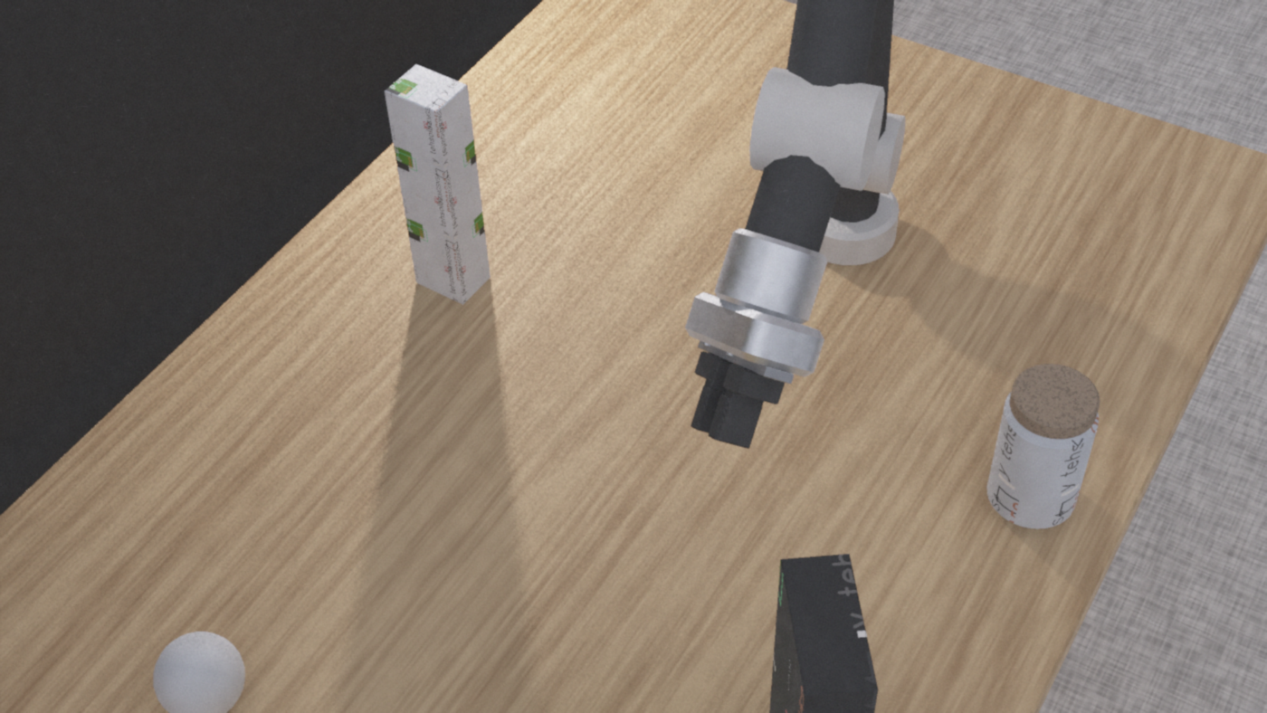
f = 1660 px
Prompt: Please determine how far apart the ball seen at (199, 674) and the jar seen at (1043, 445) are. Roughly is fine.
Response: 56 cm

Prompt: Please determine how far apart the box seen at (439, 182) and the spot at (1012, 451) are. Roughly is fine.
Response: 46 cm

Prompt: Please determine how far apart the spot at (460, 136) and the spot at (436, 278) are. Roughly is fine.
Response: 14 cm

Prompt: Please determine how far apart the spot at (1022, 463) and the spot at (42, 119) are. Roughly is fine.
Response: 70 cm

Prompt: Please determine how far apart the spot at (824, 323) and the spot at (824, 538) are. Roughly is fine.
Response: 21 cm

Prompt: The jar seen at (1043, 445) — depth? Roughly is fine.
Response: 109 cm

